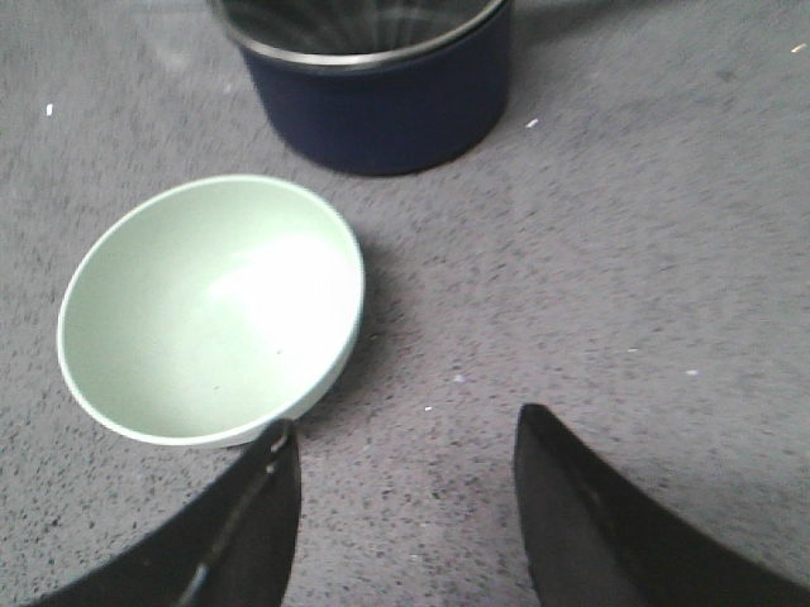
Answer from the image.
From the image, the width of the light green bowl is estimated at 136 mm.
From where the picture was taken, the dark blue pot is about 330 mm away.
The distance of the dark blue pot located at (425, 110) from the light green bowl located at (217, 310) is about 154 mm.
